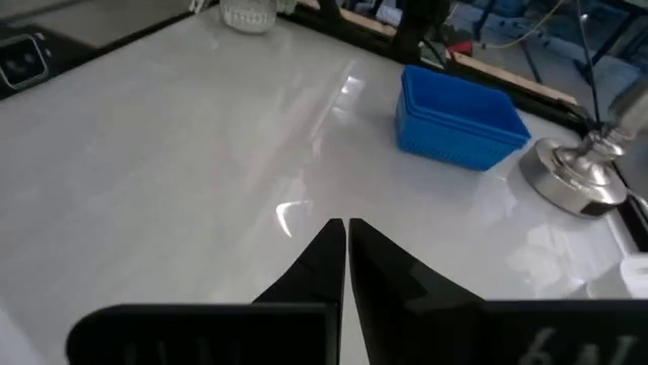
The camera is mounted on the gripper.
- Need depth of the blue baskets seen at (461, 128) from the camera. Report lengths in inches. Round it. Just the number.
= 15
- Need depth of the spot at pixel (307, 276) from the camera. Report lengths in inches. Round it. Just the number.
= 3
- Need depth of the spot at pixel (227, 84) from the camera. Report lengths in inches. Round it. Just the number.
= 17
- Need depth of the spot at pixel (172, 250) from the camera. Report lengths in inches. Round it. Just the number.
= 10
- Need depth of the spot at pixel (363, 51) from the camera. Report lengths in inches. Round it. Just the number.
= 25
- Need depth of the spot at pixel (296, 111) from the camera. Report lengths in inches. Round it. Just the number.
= 17
